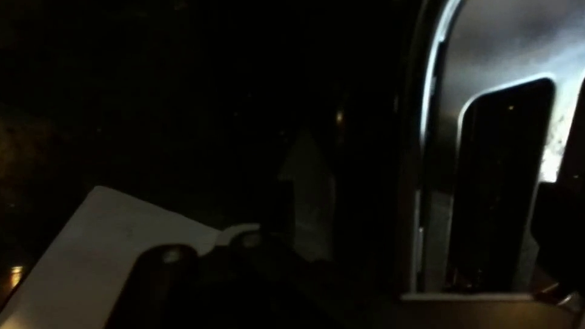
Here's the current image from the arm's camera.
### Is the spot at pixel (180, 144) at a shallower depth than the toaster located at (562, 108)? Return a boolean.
False

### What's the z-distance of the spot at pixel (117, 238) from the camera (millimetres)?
315 mm

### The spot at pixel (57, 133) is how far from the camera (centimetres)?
26.9 cm

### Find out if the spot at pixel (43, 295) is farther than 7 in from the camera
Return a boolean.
True

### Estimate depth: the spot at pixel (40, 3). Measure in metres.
0.234 m

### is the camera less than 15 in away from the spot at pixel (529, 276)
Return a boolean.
True

